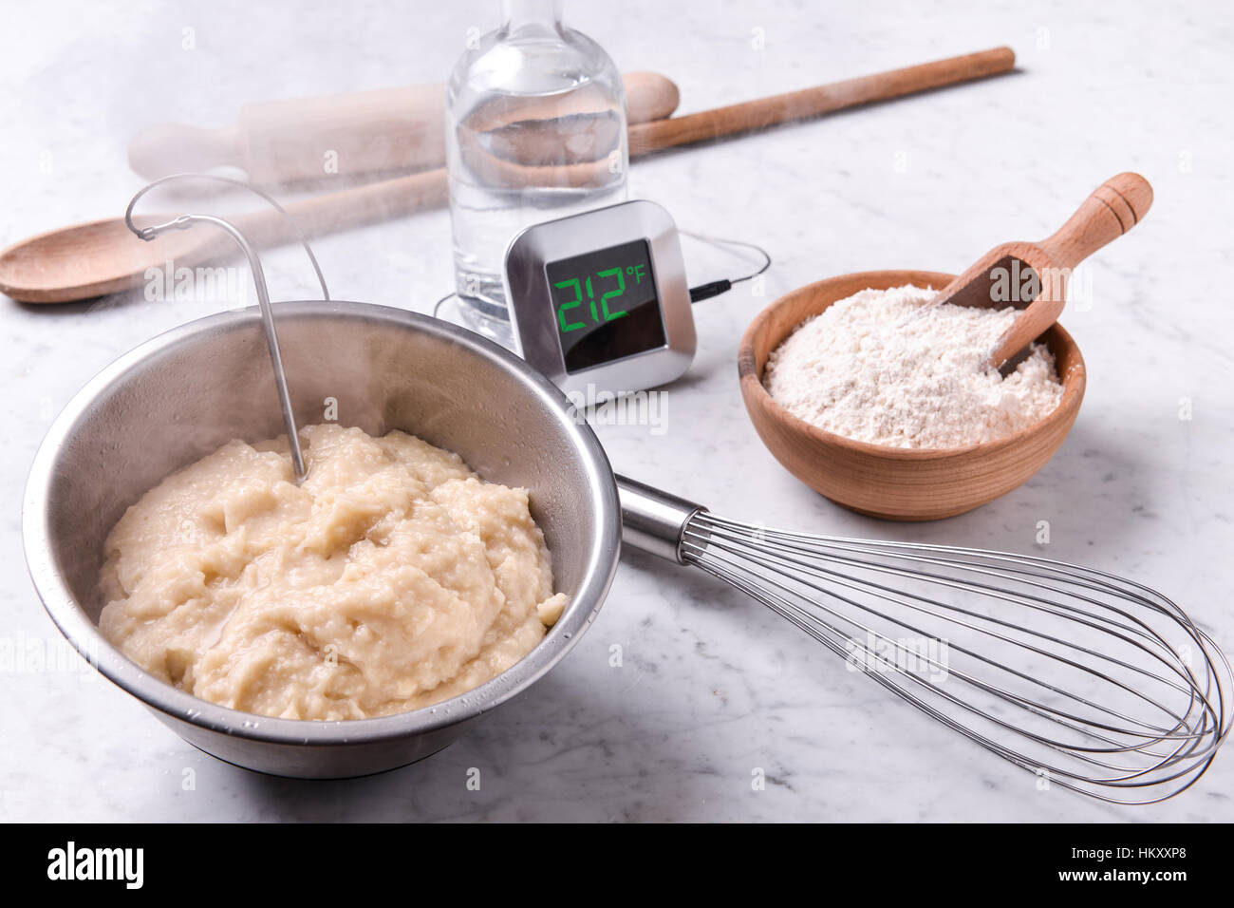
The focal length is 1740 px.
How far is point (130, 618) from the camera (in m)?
0.63
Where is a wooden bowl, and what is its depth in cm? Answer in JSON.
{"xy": [883, 463], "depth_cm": 69.5}
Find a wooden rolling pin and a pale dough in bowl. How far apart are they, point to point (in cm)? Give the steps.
Wooden rolling pin: at (344, 136), depth ~ 93.2 cm
Pale dough in bowl: at (328, 576), depth ~ 63.9 cm
Gap across the image ~ 21.9 cm
Depth gap = 93.2 - 63.9 = 29.3 cm
Distance = sqrt(gap across the image**2 + depth gap**2) = sqrt(21.9**2 + 29.3**2) = 36.6 cm
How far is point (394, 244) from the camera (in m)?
0.92
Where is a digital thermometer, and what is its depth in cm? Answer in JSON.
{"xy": [601, 299], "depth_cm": 78.9}
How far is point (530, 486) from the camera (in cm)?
69.6
